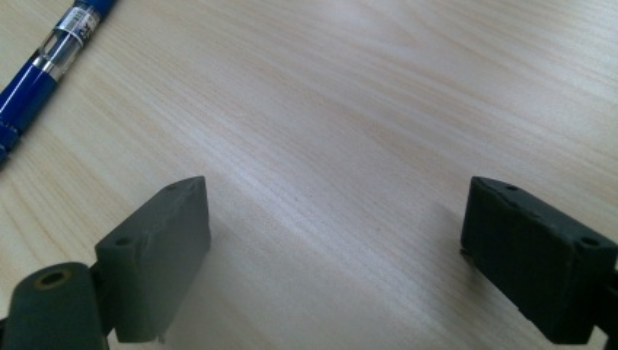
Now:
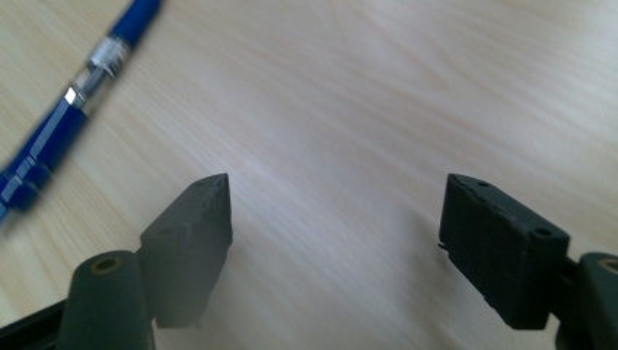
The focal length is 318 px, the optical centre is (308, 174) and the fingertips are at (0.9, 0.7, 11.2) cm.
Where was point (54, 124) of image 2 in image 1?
[21, 88]
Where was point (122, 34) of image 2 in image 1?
[92, 4]
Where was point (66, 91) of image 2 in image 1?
[34, 58]
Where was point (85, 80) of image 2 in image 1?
[52, 47]
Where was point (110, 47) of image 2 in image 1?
[77, 14]
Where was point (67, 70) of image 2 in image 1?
[35, 39]
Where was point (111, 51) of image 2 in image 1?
[79, 19]
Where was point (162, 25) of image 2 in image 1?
out of view
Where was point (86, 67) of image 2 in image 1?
[54, 36]
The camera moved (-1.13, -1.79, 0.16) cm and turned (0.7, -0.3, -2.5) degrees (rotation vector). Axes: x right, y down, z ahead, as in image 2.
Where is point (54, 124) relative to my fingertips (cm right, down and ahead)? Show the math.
Same point in image 1: (21, 88)
Lens distortion: small
Corrected for the turn = (21, 88) rotated by (-0.7, 0.3, 2.5) degrees = (29, 80)
Parallax in y = 80 - 124 = -44 px
Pixels from centre = 80 - 174 = -94 px
Depth = (focal length * move down - pixels from centre * move ahead) / parallax = (318 * (-1.79) - (-94) * 0.16) / (-44) = (-569.22 - (-15.04)) / (-44) = -554.18 / (-44) = 12.6 cm
Right of the camera = (x - centre x) * depth / focal length = (54 - 308) * 12.6 / 318 = -10.1 cm
Down from the camera = (y - centre y) * depth / focal length = (124 - 174) * 12.6 / 318 = -2.0 cm
From the fingertips = (right, down, depth) - fingertips = (-10.1, -2.0, 12.6) - (0.9, 0.7, 11.2) = (-11.0, -2.7, 1.4) cm
Would the fingertips close on that exact spot? no
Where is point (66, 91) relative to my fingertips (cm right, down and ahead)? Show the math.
Same point in image 1: (34, 58)
Lens distortion: small
Corrected for the turn = (34, 58) rotated by (-0.7, 0.3, 2.5) degrees = (43, 51)
Parallax in y = 51 - 91 = -40 px
Pixels from centre = 51 - 174 = -123 px
Depth = (focal length * move down - pixels from centre * move ahead) / parallax = (318 * (-1.79) - (-123) * 0.16) / (-40) = (-569.22 - (-19.68)) / (-40) = -549.54 / (-40) = 13.7 cm
Right of the camera ≈ -10.6 cm
Down from the camera ≈ -3.6 cm
From the fingertips = (right, down, depth) - fingertips = (-10.6, -3.6, 13.7) - (0.9, 0.7, 11.2) = (-11.5, -4.3, 2.5) cm
Would the fingertips close on that exact spot? no
